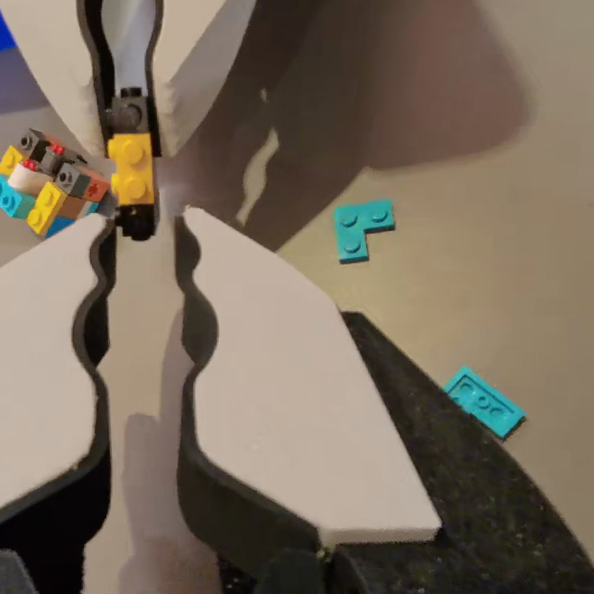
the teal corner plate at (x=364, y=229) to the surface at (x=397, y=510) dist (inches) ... 4.3
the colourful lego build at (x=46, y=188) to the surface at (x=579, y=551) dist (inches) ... 6.3
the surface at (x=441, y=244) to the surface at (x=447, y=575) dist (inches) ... 4.5
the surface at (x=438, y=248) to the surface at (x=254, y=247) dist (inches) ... 2.8
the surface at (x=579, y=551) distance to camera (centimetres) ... 7.3
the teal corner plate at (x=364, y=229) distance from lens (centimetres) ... 17.2
